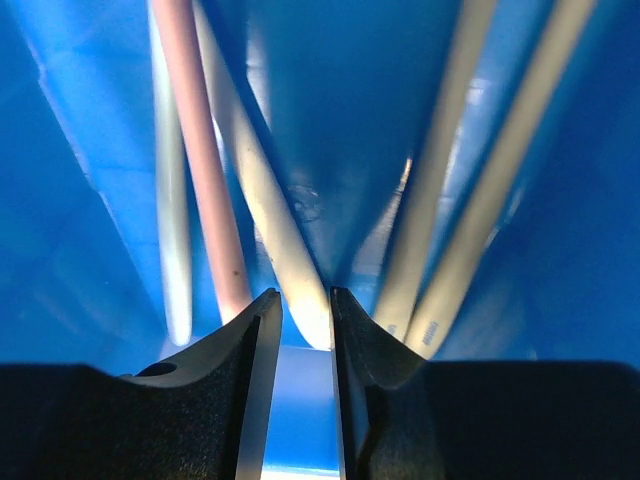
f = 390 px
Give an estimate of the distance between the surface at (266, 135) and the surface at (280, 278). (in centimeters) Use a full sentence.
Taking depth into account, the surface at (266, 135) and the surface at (280, 278) are 5.0 cm apart.
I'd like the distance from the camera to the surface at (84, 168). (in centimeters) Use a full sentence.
Seen from the camera, the surface at (84, 168) lies at a depth of 11.3 cm.
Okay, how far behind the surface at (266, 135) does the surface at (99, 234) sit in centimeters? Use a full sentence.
The depth of the surface at (99, 234) minus the depth of the surface at (266, 135) comes out to 2.4 cm.
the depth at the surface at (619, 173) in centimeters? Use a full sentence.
Seen from the camera, the surface at (619, 173) lies at a depth of 7.3 cm.
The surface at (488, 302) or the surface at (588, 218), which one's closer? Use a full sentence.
Of the surface at (488, 302) and the surface at (588, 218), the one nearer the lens is the surface at (588, 218).
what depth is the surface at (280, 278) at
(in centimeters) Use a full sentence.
The distance from the camera to the surface at (280, 278) is 13.2 cm.
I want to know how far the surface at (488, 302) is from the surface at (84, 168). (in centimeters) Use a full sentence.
The vector from the surface at (488, 302) to the surface at (84, 168) has a length of 13.0 cm.
